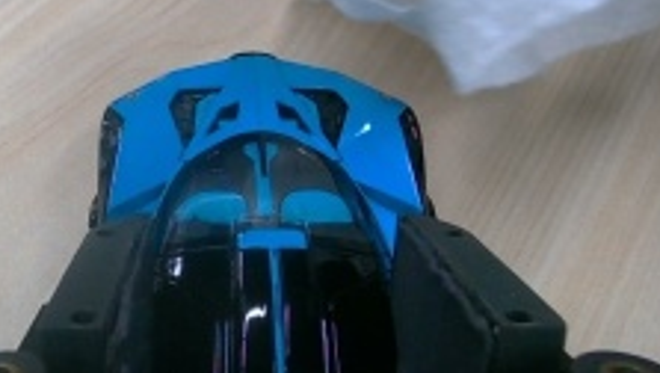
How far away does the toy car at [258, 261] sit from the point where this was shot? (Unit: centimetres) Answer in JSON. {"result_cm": 9.1}
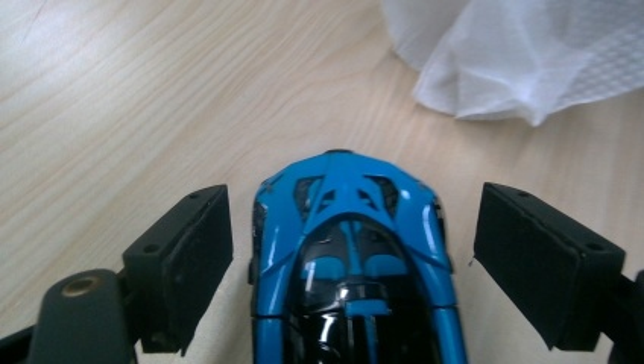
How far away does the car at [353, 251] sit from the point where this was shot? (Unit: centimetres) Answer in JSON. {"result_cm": 10.2}
